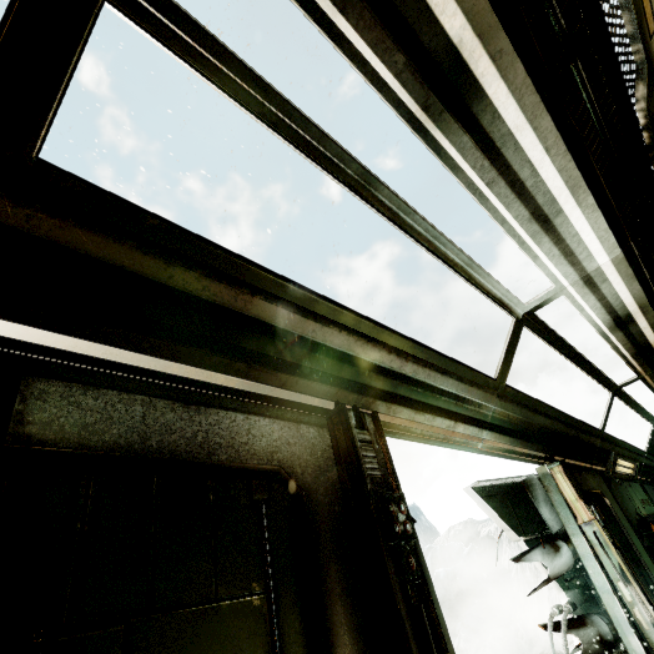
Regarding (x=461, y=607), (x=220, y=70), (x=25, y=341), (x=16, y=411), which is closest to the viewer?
(x=16, y=411)

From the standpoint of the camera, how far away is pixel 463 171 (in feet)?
7.32

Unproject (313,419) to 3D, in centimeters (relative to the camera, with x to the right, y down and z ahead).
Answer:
(-7, 51, 220)

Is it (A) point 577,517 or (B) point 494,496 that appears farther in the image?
(B) point 494,496

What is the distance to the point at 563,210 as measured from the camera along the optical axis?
263 cm

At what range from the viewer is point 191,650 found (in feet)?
4.12

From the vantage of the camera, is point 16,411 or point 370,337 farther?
point 370,337

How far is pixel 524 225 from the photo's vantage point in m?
2.67

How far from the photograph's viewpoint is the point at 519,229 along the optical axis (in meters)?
2.69

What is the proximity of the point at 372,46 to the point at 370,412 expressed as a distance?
1.92m

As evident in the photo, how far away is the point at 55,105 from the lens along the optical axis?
133cm

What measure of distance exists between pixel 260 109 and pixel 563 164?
5.90 ft

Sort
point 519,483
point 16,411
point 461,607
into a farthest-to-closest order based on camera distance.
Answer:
point 461,607
point 519,483
point 16,411

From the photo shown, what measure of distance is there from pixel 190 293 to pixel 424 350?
66.0 inches

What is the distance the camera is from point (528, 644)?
1274 cm

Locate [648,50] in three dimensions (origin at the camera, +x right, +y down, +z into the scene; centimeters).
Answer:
(201, -172, 240)

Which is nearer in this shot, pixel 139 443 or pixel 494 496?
pixel 139 443

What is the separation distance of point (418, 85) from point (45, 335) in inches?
72.4

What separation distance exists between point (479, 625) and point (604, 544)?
14005mm

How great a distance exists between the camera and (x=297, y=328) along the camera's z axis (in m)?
2.07

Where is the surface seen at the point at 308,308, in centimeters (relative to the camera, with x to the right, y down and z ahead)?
(-9, -9, 209)

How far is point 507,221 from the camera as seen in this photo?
103 inches

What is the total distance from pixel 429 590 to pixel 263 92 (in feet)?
7.61
